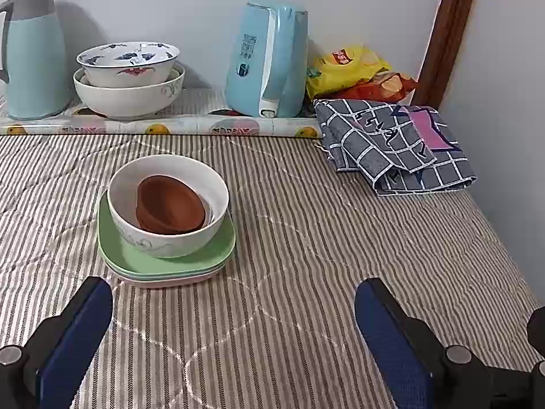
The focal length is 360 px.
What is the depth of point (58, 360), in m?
0.074
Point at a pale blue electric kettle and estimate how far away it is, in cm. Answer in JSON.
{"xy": [267, 58], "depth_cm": 54.7}
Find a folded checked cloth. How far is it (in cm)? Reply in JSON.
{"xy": [393, 146], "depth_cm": 55.1}
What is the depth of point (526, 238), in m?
0.502
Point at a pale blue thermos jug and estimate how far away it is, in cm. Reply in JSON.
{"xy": [32, 52], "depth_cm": 49.2}
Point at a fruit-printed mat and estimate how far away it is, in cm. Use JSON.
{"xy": [147, 126], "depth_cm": 54.6}
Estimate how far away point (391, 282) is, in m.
0.384
